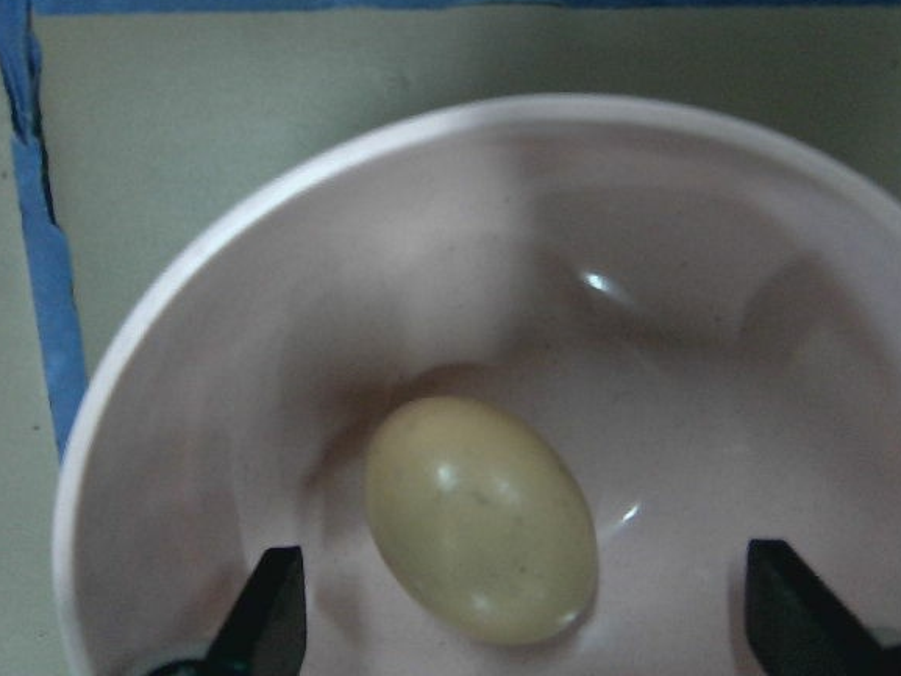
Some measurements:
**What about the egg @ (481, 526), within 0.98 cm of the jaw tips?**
no

